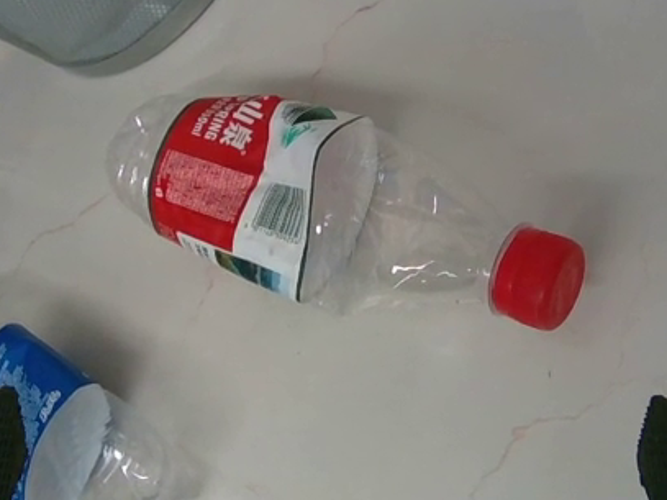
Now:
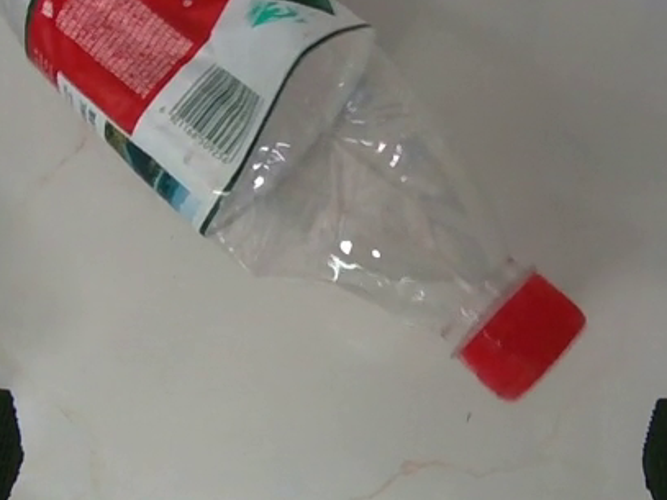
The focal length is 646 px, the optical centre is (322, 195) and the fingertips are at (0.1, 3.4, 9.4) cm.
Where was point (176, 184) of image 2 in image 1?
[270, 272]
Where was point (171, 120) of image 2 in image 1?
[253, 230]
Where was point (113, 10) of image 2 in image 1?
[198, 175]
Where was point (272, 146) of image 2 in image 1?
[323, 220]
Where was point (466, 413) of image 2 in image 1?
[546, 371]
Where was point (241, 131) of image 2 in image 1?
[300, 218]
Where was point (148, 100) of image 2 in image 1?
[235, 223]
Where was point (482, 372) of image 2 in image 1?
[517, 314]
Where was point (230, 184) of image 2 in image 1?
[303, 257]
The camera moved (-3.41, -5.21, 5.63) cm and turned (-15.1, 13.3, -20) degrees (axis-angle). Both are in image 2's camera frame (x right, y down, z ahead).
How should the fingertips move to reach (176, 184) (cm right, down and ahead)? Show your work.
In image 1: (270, 272)
Lens distortion: small
Corrected for the turn = (270, 272) rotated by (15.1, -13.3, 20) degrees = (120, 52)
Disparity in y = 52 - 184 = -132 px
Pixels from centre = 52 - 195 = -143 px
Depth = (focal length · move down - pixels from centre · move ahead) / disparity = (646 · (-5.21) - (-143) · 5.63) / (-132) = (-3365.66 - (-805.09)) / (-132) = -2560.57 / (-132) = 19.4 cm
Right of the camera = (x - centre x) · depth / focal length = (176 - 322) · 19.4 / 646 = -4.4 cm
Down from the camera = (y - centre y) · depth / focal length = (184 - 195) · 19.4 / 646 = -0.3 cm
Offset = (right, down, depth) - fingertips = (-4.4, -0.3, 19.4) - (0.1, 3.4, 9.4) = (-4.5, -3.7, 10.0) cm
Between the fingers? no
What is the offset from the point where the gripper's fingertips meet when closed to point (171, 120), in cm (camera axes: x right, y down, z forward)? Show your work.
In image 1: (253, 230)
Lens distortion: small
Corrected for the turn = (253, 230) rotated by (15.1, -13.3, 20) degrees = (115, 2)
Disparity in y = 2 - 120 = -118 px
Pixels from centre = 2 - 195 = -193 px
Depth = (focal length · move down - pixels from centre · move ahead) / disparity = (646 · (-5.21) - (-193) · 5.63) / (-118) = (-3365.66 - (-1086.59)) / (-118) = -2279.07 / (-118) = 19.3 cm
Right of the camera = (x - centre x) · depth / focal length = (171 - 322) · 19.3 / 646 = -4.5 cm
Down from the camera = (y - centre y) · depth / focal length = (120 - 195) · 19.3 / 646 = -2.2 cm
Offset = (right, down, depth) - fingertips = (-4.5, -2.2, 19.3) - (0.1, 3.4, 9.4) = (-4.6, -5.6, 9.9) cm
Between the fingers? no
